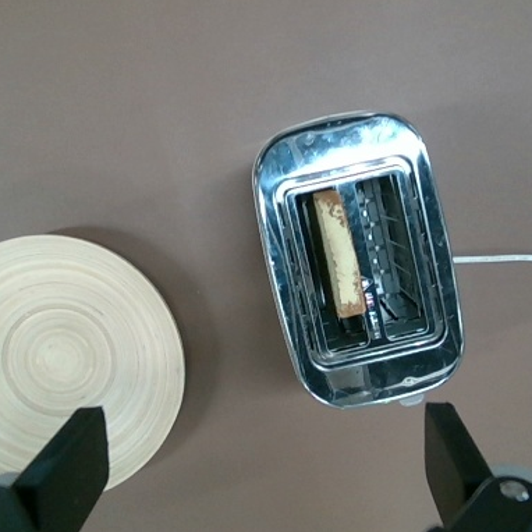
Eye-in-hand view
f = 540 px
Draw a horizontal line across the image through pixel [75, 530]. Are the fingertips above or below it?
above

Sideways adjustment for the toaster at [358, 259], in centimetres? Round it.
right: 6

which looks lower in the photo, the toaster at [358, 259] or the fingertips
the fingertips

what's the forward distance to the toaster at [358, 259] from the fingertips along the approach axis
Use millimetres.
321

